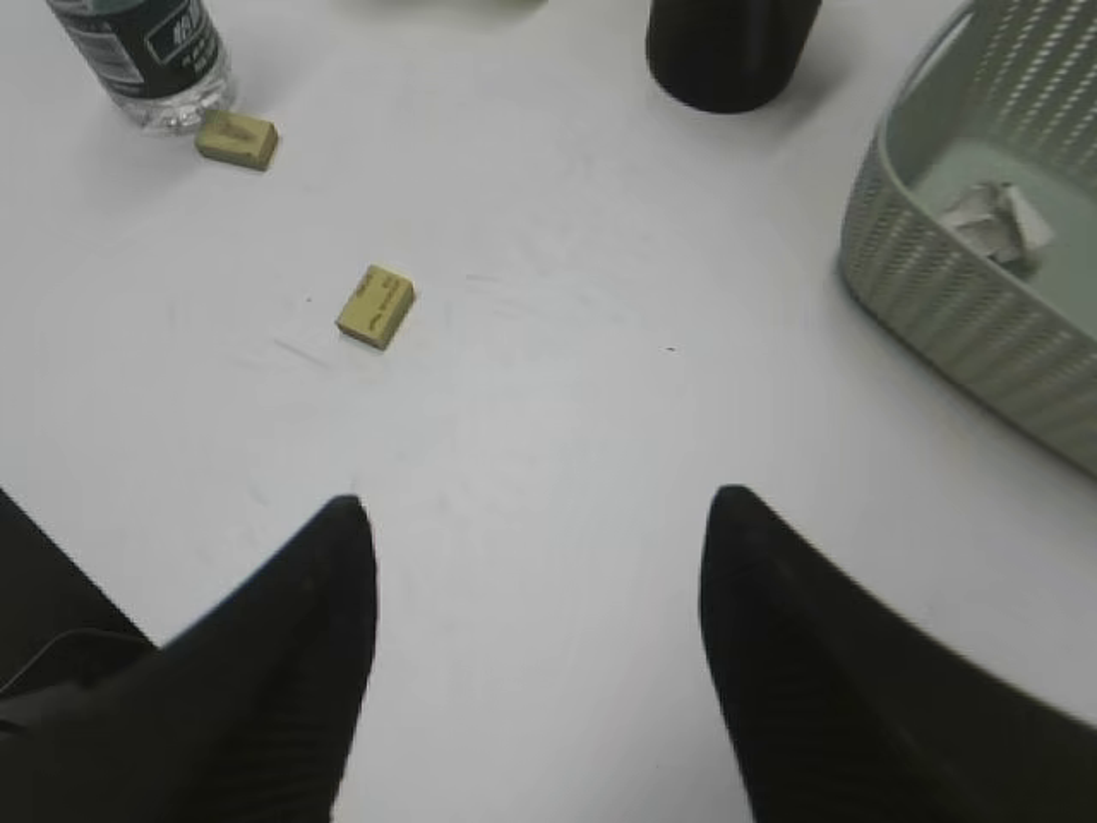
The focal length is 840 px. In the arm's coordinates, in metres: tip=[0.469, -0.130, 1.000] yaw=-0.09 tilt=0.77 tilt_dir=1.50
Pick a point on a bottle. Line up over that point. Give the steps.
Bottle: at (725, 55)
Where the gripper would land: (547, 635)
Offset right in the image ≈ 0.087 m
Offset up in the image ≈ 0.257 m
Image right, in the arm's axes = (cos(yaw), sin(yaw)) = (cos(-0.09), sin(-0.09)) = (0.996, -0.090)
Image up, in the arm's axes = (-sin(yaw), cos(yaw)) = (0.090, 0.996)
Move = offset right · image right + offset up · image up = 0.087 · (0.996, -0.090) + 0.257 · (0.090, 0.996) = (0.110, 0.248) m
Goal = tip + move = (0.469, -0.130) + (0.110, 0.248) = (0.579, 0.118) m
Length of the move = √(0.110² + 0.248²) = 0.271 m
Lined up to begin with (within 0.02 m)? 0.271 ≥ 0.02, so no
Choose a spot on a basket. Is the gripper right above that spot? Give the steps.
Basket: at (996, 102)
Where the gripper would land: (547, 635)
Offset right in the image ≈ 0.217 m
Offset up in the image ≈ 0.240 m
Image right, in the arm's axes = (cos(yaw), sin(yaw)) = (cos(-0.09), sin(-0.09)) = (0.996, -0.090)
Image up, in the arm's axes = (-sin(yaw), cos(yaw)) = (0.090, 0.996)
Move = offset right · image right + offset up · image up = 0.217 · (0.996, -0.090) + 0.240 · (0.090, 0.996) = (0.238, 0.220) m
Goal = tip + move = (0.469, -0.130) + (0.238, 0.220) = (0.707, 0.090) m
Length of the move = √(0.238² + 0.220²) = 0.324 m
Lined up (within 0.02 m)? 0.324 ≥ 0.02, so no
